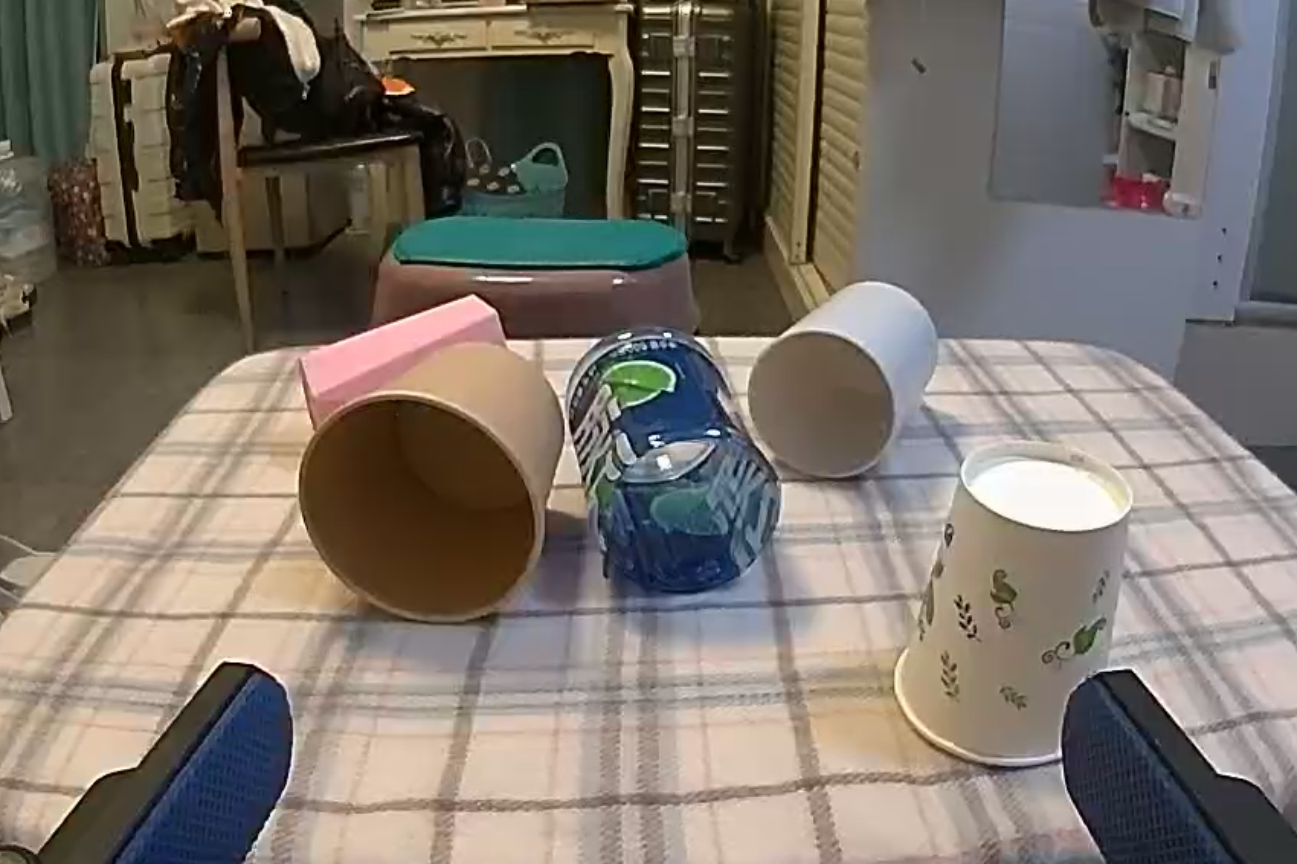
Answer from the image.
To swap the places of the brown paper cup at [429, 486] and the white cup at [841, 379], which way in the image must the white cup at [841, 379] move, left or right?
Left.
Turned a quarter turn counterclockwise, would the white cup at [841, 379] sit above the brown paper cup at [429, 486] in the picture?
Yes.
